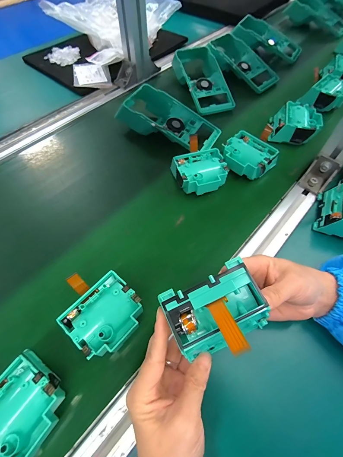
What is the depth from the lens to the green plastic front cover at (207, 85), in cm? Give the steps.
Opposite edges: (188, 48), (216, 113)
True size across the view: about 15.3 cm
Size in pixels = sqrt((216 - 188)^2 + (113 - 48)^2) = 71 px
Focal length: about 240 px
Distance from the camera = focal length * true size / size in pixels = 240 * 15.3 / 71 = 51.7 cm
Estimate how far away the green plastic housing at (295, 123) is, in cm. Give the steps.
Opposite edges: (267, 124), (323, 124)
True size across the view: about 10.4 cm
Size in pixels = 323 - 267 = 56 px
Distance from the camera = focal length * true size / size in pixels = 240 * 10.4 / 56 = 44.6 cm
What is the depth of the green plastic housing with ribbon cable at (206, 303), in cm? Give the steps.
Opposite edges: (173, 337), (262, 294)
True size across the view: about 7.4 cm
Size in pixels = sqrt((262 - 173)^2 + (337 - 294)^2) = 99 px
Distance from the camera = focal length * true size / size in pixels = 240 * 7.4 / 99 = 17.9 cm
